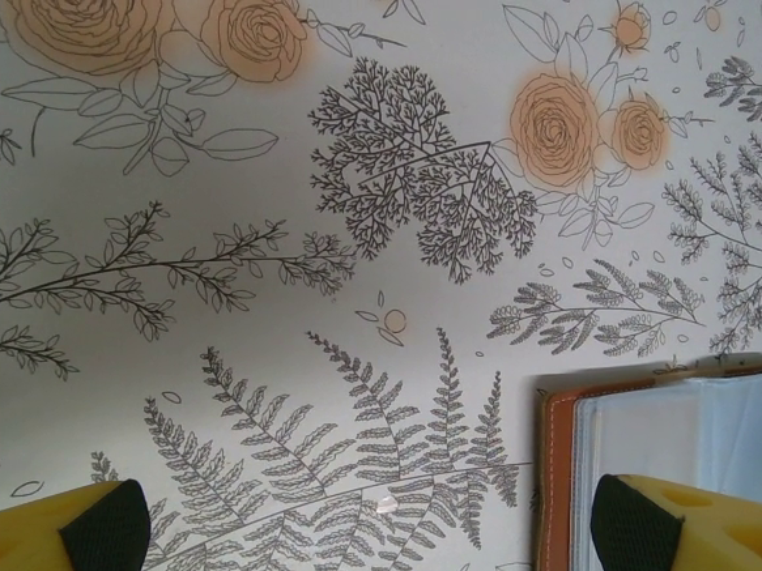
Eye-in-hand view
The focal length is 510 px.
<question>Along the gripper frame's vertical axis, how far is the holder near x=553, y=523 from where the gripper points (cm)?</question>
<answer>down by 7.1</answer>
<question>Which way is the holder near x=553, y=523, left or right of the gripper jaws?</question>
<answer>right</answer>
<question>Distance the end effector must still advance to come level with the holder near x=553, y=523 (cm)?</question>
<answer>5.8</answer>
